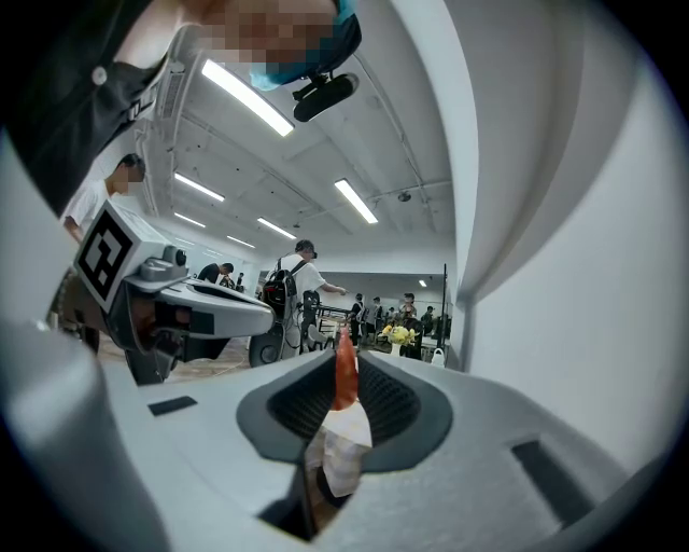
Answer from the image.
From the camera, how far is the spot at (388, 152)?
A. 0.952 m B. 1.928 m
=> B
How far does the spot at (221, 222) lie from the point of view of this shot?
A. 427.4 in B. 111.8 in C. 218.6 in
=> C
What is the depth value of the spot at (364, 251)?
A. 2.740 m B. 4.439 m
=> B
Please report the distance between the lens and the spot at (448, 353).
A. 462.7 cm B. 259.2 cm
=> B
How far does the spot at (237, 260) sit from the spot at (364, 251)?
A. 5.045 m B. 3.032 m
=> A
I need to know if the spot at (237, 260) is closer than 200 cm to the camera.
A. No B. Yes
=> A
